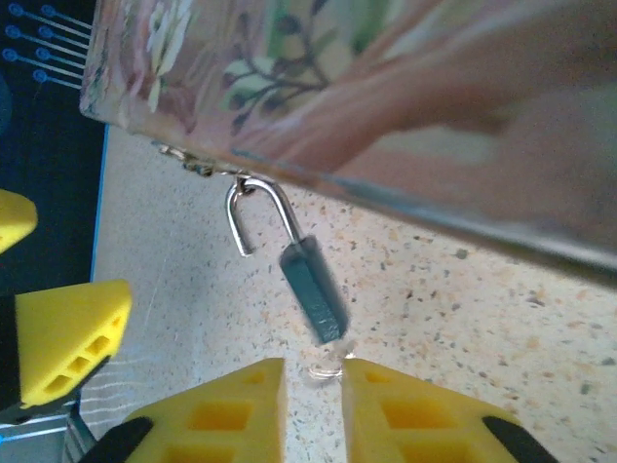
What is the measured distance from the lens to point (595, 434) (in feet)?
0.282

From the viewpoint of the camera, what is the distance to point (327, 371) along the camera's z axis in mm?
155

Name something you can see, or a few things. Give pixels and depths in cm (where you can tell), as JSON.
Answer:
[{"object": "tin", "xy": [385, 86]}, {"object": "key", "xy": [327, 369], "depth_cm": 15.6}]

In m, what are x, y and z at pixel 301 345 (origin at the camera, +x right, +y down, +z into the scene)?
(-0.003, 0.051, 0.170)

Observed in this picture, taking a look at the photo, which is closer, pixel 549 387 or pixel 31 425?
pixel 549 387

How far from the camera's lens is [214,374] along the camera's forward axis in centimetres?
23.0

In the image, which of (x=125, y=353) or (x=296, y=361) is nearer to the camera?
(x=296, y=361)

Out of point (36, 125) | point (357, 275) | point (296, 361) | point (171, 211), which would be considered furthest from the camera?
point (36, 125)

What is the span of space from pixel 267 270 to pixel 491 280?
11.6 centimetres

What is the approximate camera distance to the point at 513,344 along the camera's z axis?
0.334 feet

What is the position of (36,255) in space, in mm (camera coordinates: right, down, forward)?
(-416, 37, 577)

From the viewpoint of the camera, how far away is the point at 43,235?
0.585 metres

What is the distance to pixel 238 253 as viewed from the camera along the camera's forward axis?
223mm

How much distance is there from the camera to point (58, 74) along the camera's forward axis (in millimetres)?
617

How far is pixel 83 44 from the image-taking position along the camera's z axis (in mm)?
645

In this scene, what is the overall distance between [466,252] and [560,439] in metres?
0.052

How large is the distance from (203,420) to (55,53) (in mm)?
746

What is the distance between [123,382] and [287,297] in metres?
0.289
